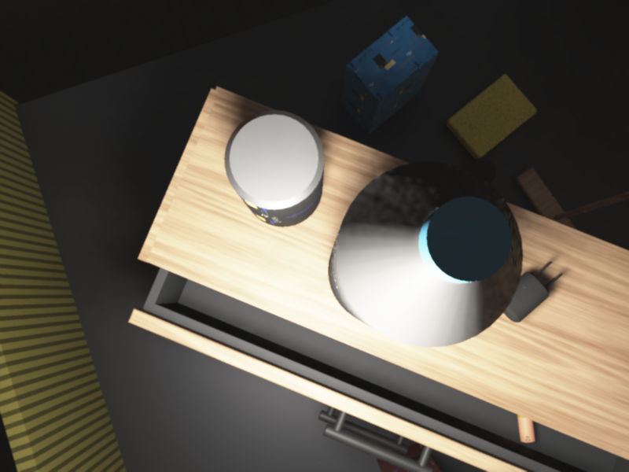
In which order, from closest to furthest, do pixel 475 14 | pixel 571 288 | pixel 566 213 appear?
pixel 571 288 → pixel 566 213 → pixel 475 14

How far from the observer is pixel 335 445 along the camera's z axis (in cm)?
91.0

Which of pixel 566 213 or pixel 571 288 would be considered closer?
pixel 571 288

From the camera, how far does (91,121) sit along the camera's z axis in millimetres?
953

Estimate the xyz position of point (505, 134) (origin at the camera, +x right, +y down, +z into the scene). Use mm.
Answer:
(272, -144, 923)

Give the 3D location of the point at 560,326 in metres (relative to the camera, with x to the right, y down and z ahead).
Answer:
(0.202, 0.075, 0.532)

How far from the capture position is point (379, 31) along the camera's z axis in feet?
3.163

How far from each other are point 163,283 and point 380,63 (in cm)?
39.8

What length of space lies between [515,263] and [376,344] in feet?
0.841

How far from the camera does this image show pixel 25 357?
2.385 feet

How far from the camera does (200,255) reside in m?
0.538

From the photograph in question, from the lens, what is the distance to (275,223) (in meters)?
0.507

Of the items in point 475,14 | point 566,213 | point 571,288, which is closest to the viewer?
point 571,288

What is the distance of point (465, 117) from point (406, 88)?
4.91 inches

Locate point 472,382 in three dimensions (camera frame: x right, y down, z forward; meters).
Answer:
(0.129, 0.120, 0.528)

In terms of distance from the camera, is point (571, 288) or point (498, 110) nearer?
point (571, 288)

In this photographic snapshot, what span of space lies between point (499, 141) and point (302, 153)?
1.891 ft

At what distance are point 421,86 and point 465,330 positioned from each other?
0.687 metres

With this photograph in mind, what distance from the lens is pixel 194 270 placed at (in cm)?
53.7

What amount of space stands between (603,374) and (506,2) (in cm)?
64.0

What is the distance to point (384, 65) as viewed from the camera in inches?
31.09

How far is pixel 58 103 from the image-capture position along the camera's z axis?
955mm
